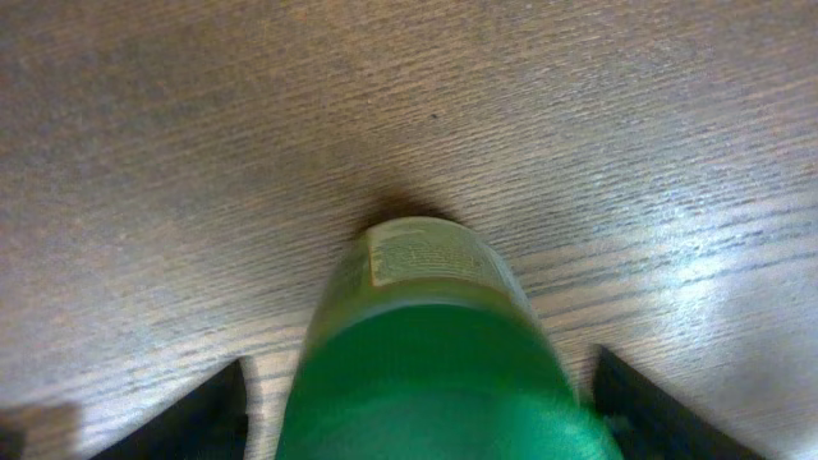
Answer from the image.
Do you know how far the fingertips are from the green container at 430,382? 3.3 centimeters.
